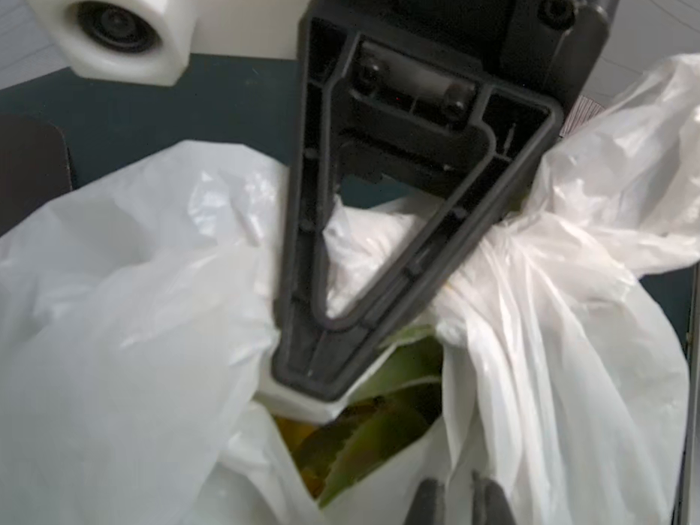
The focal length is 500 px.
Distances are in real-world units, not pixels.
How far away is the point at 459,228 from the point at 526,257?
0.016 meters

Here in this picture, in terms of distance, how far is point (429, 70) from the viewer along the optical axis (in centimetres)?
11.3

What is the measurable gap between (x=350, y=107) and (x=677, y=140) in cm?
7.6

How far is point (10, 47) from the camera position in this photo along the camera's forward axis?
60.3 centimetres

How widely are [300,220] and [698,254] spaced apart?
87 millimetres

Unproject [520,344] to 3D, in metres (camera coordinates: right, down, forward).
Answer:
(0.034, 0.015, 0.097)

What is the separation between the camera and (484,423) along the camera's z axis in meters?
0.093

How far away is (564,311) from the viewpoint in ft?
0.319

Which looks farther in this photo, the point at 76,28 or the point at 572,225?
the point at 76,28

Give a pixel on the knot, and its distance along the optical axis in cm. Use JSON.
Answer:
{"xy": [488, 264], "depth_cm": 10.5}

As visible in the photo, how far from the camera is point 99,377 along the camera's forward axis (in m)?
0.094

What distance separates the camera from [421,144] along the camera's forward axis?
12.2cm

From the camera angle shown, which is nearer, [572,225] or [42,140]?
[572,225]

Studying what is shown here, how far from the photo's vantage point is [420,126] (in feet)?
0.387

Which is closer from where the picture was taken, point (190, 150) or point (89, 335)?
point (89, 335)

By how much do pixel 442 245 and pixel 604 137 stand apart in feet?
0.140

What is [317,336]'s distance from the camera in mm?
108

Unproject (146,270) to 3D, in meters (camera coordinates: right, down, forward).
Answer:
(-0.035, 0.001, 0.103)
